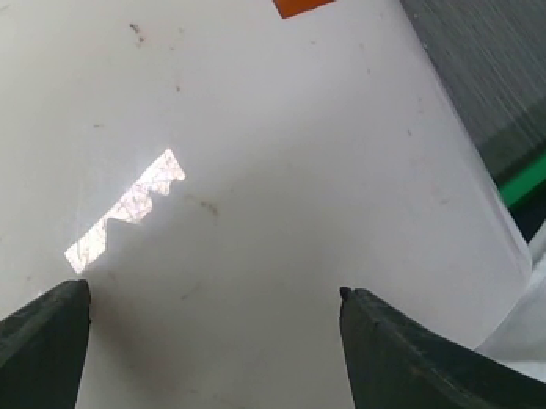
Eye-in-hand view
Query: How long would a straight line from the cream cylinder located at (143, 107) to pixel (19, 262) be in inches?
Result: Pixel (19, 262) lies at a distance from the cream cylinder located at (143, 107) of about 1.8 inches.
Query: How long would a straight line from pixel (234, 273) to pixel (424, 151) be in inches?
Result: Pixel (424, 151) lies at a distance from pixel (234, 273) of about 2.4 inches.
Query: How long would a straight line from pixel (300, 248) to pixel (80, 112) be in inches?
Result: Pixel (80, 112) lies at a distance from pixel (300, 248) of about 2.4 inches.
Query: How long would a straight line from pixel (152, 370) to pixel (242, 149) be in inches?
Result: Pixel (242, 149) lies at a distance from pixel (152, 370) of about 2.2 inches.
